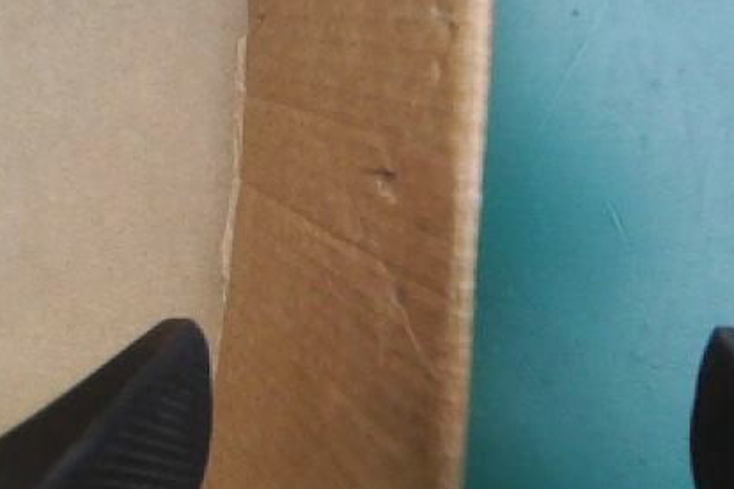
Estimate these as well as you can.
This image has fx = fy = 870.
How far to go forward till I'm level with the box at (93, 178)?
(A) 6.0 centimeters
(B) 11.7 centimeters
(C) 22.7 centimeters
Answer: B
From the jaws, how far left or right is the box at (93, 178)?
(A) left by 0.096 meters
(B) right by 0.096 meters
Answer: A
